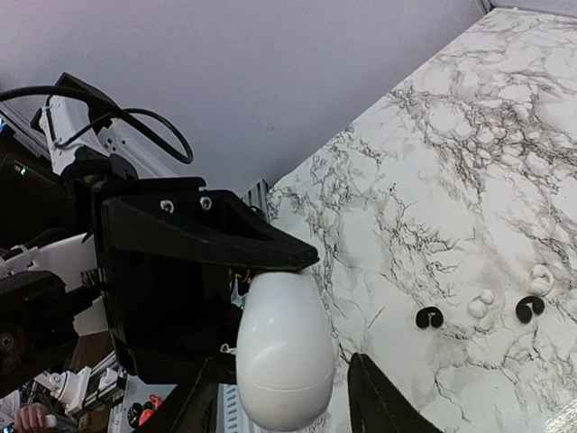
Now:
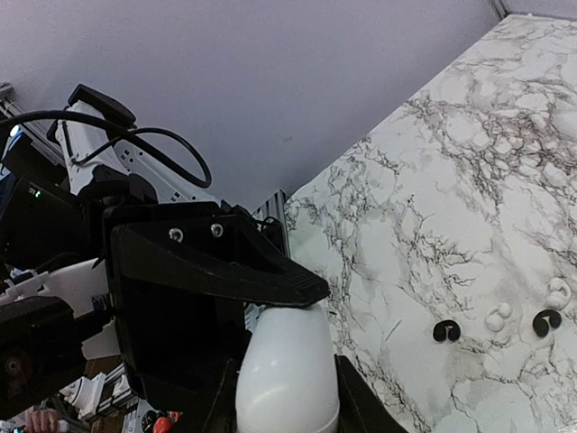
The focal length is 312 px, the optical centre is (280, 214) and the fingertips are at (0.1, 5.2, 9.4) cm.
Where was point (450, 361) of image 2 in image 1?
[433, 347]
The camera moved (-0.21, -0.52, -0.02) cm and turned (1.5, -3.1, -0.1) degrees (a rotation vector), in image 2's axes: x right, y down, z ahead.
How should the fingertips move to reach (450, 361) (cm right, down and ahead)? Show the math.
Match in image 1: (433, 347)
Lens distortion: too large to triangulate
Depth ≈ 23.4 cm
Right of the camera ≈ 15.5 cm
Down from the camera ≈ 13.4 cm
Offset = (right, down, depth) - fingertips = (15.5, 13.4, 23.4) - (0.1, 5.2, 9.4) = (15.4, 8.2, 14.0) cm
Between the fingers? no
